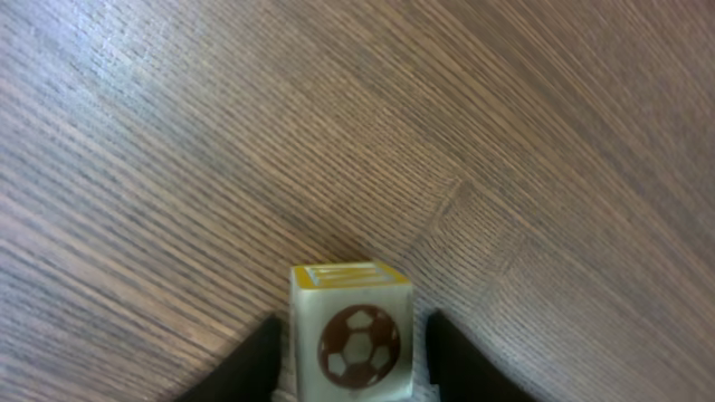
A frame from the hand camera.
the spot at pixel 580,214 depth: 152 millimetres
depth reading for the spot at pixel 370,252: 124 millimetres
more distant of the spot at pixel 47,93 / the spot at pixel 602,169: The spot at pixel 602,169
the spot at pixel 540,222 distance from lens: 146 millimetres
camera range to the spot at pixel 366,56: 122 millimetres
